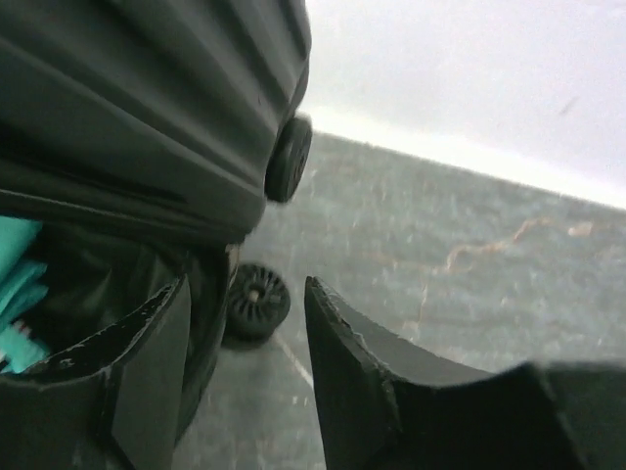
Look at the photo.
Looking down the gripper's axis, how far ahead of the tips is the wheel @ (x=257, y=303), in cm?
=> 6.9
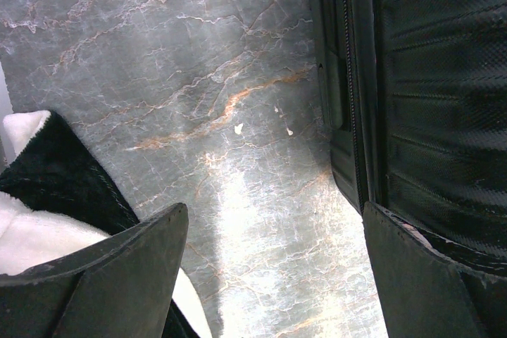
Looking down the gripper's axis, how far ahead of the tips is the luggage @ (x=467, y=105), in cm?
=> 0.9
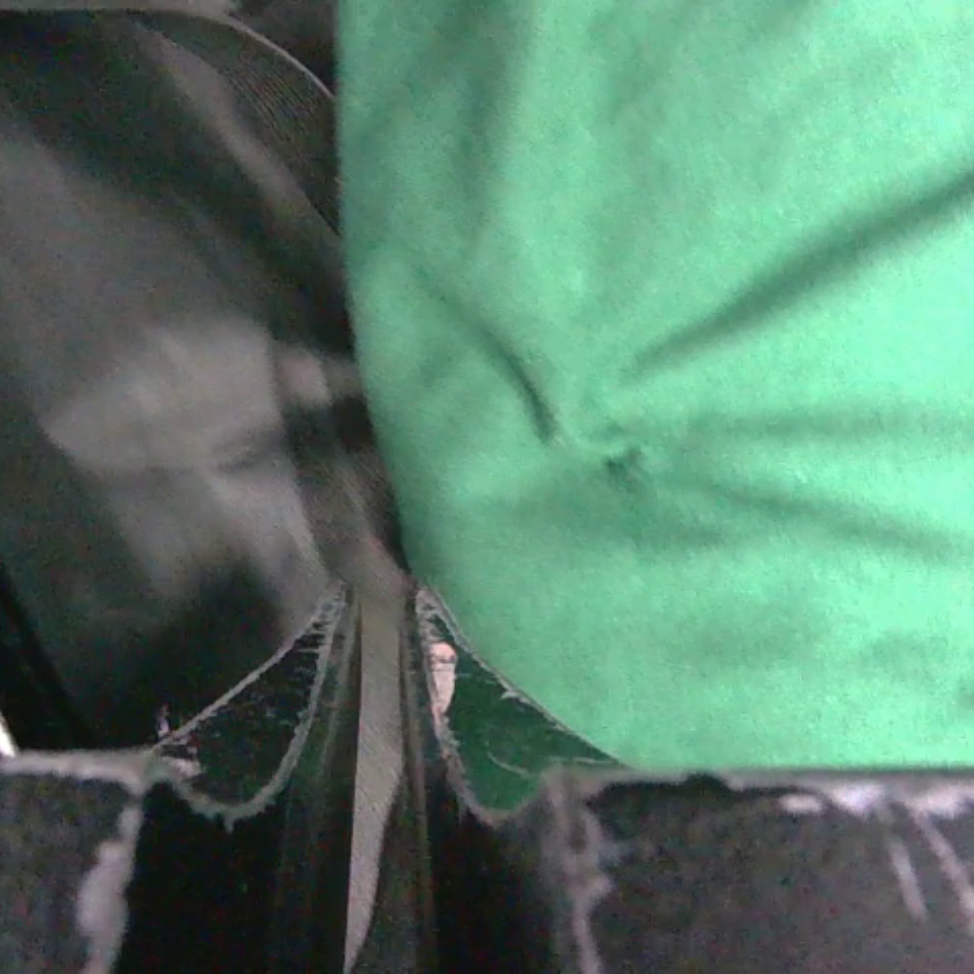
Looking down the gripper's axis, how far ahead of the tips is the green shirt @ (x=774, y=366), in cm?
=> 2.3
